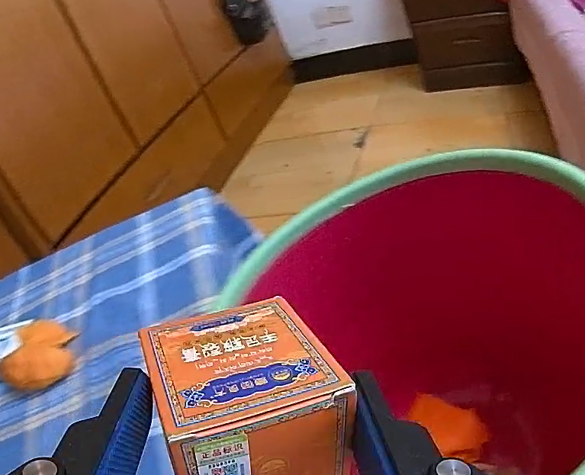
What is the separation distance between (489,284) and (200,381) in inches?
10.85

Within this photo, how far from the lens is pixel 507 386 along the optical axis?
38.4cm

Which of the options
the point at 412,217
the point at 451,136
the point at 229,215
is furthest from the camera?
the point at 451,136

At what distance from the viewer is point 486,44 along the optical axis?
60.21 inches

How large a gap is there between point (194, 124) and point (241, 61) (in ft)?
1.474

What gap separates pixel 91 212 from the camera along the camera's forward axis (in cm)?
107.1

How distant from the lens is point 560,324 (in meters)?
0.285

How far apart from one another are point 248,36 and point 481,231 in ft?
5.413

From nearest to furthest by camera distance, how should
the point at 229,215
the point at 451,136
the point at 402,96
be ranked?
1. the point at 229,215
2. the point at 451,136
3. the point at 402,96

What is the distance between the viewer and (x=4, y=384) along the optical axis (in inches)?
12.56

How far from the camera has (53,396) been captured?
0.963ft

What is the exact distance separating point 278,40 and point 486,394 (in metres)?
1.996

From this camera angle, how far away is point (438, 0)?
148.1 cm

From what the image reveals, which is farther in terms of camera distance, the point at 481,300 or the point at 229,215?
the point at 229,215

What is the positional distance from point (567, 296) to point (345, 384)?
23.1cm

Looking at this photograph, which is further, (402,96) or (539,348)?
(402,96)

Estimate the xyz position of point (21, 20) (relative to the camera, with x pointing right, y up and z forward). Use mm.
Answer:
(-603, 507, 865)

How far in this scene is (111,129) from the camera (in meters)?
1.139

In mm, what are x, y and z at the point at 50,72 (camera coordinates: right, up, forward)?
(-557, 397, 954)

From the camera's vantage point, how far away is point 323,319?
33.6 centimetres

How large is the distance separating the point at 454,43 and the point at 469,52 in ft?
0.222

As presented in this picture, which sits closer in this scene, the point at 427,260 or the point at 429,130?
the point at 427,260

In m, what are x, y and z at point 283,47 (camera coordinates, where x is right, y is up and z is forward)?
(-0.031, 0.902, 2.116)
